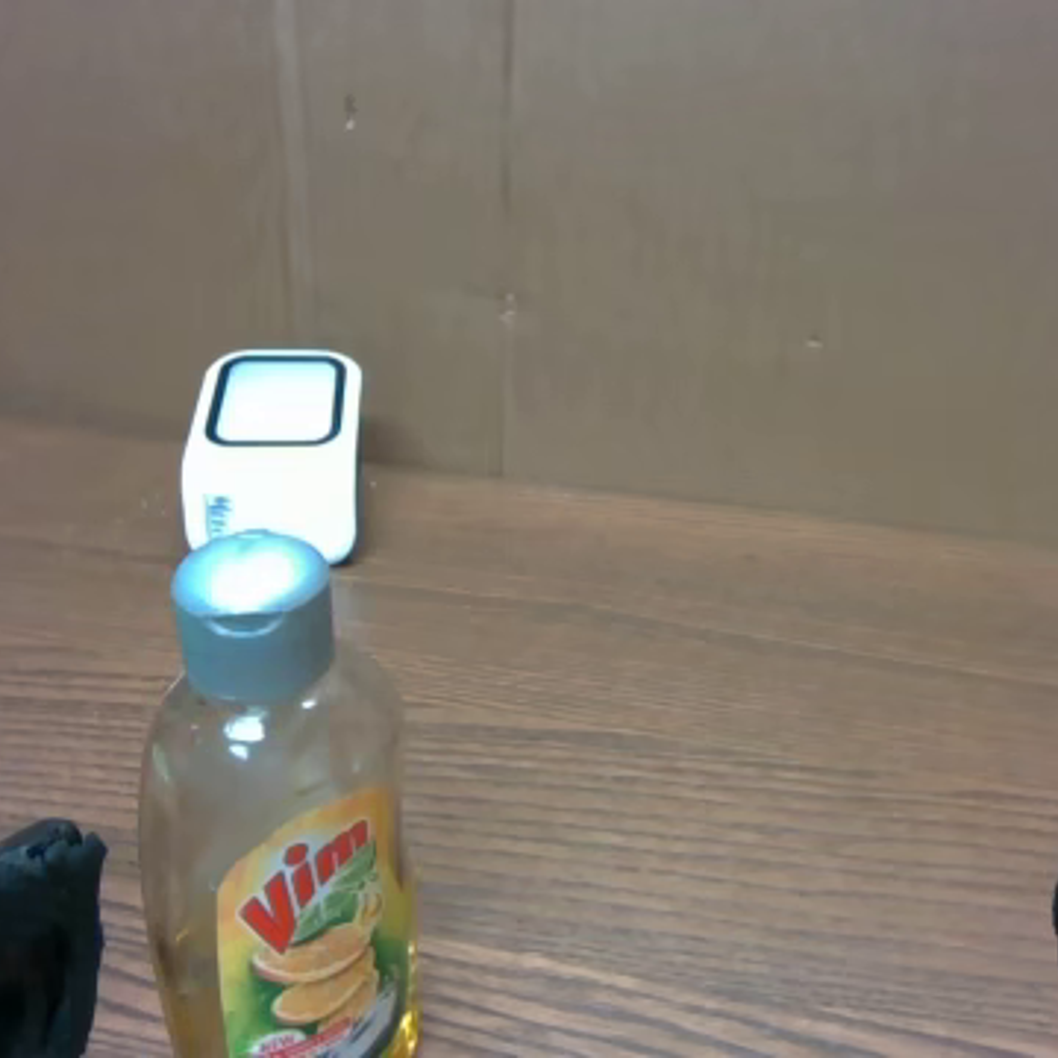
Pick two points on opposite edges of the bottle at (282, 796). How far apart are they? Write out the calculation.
Real span ≈ 5.5 cm
Edge pixels: (142, 802), (398, 792)
Span in the image = √((398 − 142)² + (802 − 792)²) = 256 px
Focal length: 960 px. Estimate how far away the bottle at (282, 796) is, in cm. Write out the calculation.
Distance = focal length × real span / span in the image = 960 × 5.5 / 256 = 20.6 cm
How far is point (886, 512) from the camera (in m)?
0.61
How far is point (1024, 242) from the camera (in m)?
0.54
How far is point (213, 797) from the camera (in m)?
0.20
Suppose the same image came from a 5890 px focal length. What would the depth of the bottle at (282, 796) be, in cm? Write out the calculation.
Distance = focal length × real span / span in the image = 5890 × 5.5 / 256 = 126.5 cm
